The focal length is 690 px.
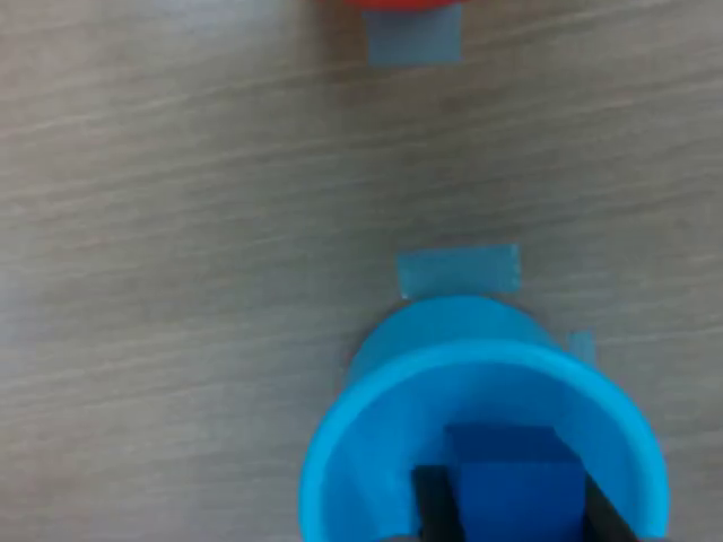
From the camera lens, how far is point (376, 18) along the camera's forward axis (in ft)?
0.755

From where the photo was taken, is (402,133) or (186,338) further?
(186,338)

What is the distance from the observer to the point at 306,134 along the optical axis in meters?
0.241

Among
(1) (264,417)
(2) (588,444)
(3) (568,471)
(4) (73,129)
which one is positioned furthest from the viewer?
(1) (264,417)

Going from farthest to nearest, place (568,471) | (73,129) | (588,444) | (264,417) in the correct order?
(264,417) → (73,129) → (588,444) → (568,471)

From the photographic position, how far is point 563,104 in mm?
234

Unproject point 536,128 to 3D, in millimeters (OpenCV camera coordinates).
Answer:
(60, -50, 237)

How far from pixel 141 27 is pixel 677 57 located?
0.584ft

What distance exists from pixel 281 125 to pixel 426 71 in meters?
0.053

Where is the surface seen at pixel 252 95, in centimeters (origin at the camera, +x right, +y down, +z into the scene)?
(-3.7, -6.1, 23.9)

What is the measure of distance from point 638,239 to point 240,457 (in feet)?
0.560

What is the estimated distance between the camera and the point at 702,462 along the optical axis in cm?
26.4

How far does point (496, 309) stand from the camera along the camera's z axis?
23.2 centimetres

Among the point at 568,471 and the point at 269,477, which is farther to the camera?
the point at 269,477

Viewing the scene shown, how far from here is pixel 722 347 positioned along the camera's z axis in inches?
9.95

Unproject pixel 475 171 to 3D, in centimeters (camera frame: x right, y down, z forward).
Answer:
(4.0, -3.6, 24.1)

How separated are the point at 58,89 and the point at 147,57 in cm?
3.4

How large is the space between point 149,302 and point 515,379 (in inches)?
5.45

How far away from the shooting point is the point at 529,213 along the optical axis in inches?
9.61

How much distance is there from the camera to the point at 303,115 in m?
0.239

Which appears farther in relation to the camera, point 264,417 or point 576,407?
point 264,417

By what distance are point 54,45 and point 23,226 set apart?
0.215ft

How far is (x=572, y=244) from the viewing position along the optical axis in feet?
0.808
